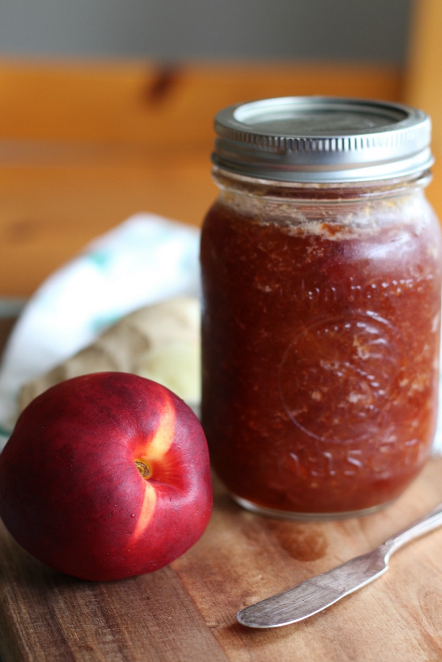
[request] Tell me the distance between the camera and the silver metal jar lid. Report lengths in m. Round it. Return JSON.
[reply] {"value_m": 0.40}
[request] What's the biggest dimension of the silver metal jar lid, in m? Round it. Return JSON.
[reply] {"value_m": 0.07}
